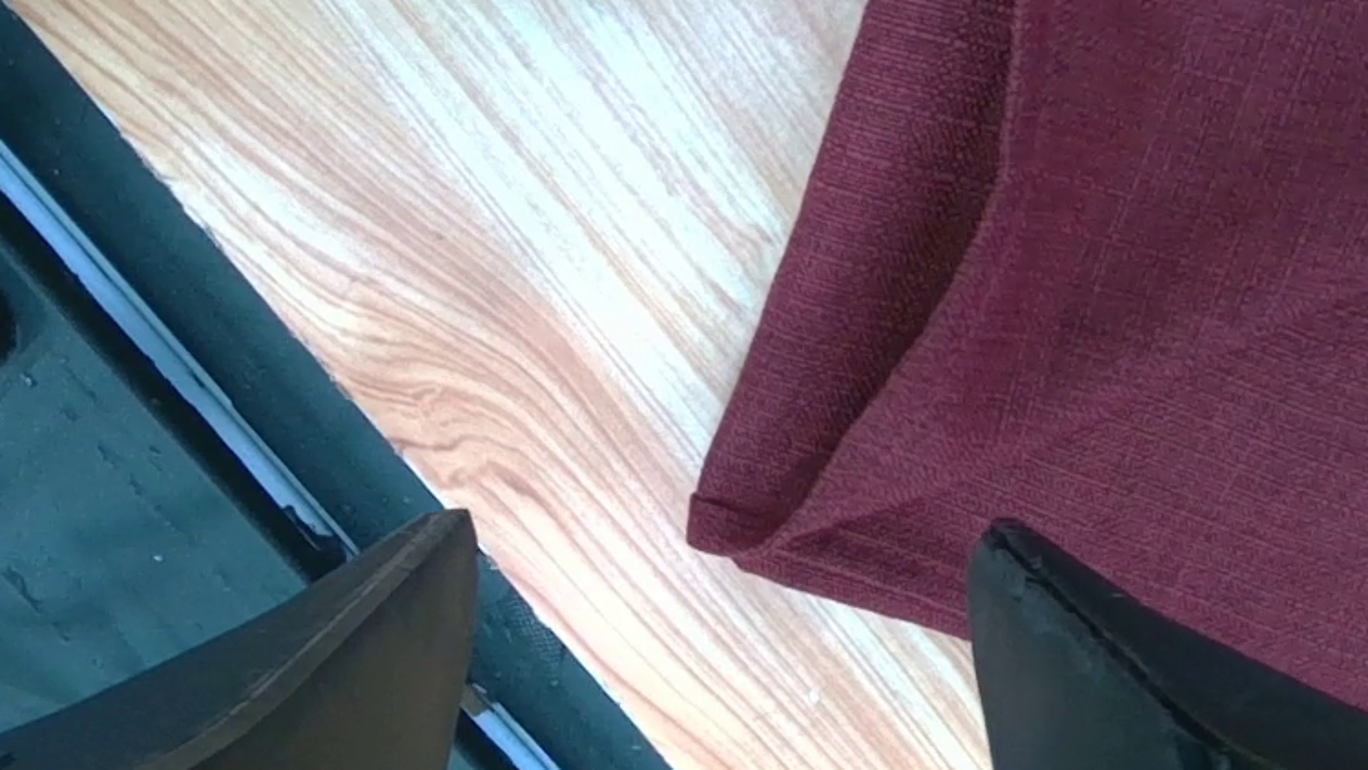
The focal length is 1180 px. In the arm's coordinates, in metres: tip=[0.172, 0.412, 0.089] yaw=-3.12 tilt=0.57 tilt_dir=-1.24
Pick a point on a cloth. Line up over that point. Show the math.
Cloth: pixel (1337, 276)
Where the gripper would land: (792, 374)
Gap right in the picture ≈ 0.090 m
Gap up in the picture ≈ 0.021 m
Picture right, in the arm's axes = (cos(yaw), sin(yaw)) = (cos(-3.12), sin(-3.12)) = (-1.000, -0.022)
Picture up, in the arm's axes = (-sin(yaw), cos(yaw)) = (0.022, -1.000)
Move = gap right × picture right + gap up × picture up = 0.090 × (-1.000, -0.022) + 0.021 × (0.022, -1.000) = (-0.090, -0.023) m
Goal = tip + move = (0.172, 0.412) + (-0.090, -0.023) = (0.082, 0.389) m
Distance to move = √((-0.090)² + (-0.023)²) = 0.093 m
Lined up before the move (within 0.02 m)? 0.093 ≥ 0.02, so no
